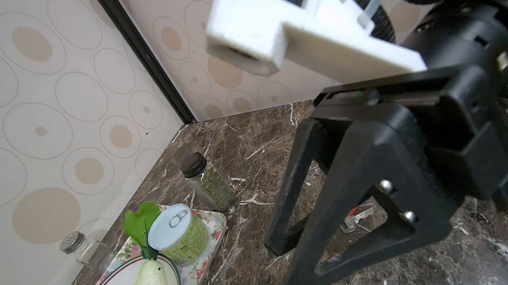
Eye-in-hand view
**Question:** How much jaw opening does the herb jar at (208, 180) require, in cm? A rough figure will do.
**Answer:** 5 centimeters.

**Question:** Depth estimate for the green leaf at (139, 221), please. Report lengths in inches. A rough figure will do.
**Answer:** 14 inches.

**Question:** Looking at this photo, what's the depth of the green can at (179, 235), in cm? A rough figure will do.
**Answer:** 33 centimeters.

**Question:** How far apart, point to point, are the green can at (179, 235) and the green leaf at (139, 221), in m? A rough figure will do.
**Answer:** 0.07 meters.

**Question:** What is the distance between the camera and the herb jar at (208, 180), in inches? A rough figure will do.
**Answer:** 15 inches.

